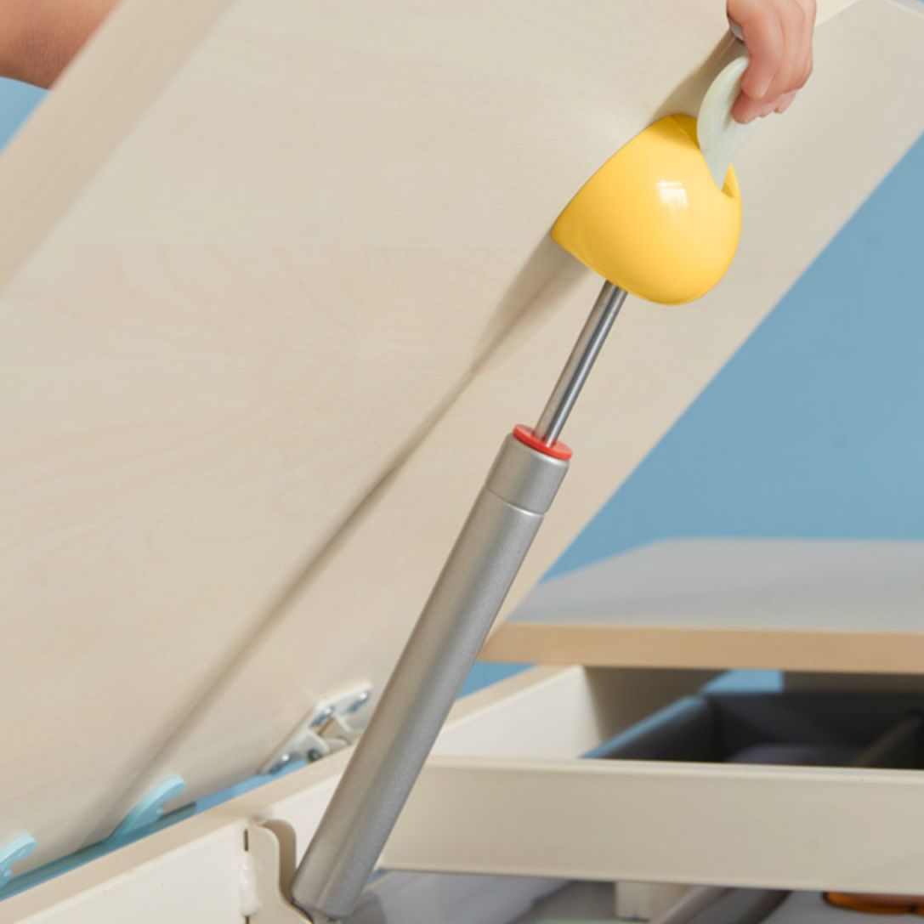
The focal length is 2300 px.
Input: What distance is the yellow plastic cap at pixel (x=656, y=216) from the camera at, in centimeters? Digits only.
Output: 65.9
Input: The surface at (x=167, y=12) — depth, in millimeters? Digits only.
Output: 525
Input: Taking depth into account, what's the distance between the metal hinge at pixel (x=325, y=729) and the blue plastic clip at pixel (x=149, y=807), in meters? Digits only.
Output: 0.121
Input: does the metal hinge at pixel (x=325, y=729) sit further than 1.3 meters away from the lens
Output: no
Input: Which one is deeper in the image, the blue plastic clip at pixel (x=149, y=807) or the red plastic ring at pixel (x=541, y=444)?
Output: blue plastic clip
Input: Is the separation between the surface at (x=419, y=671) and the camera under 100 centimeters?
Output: yes
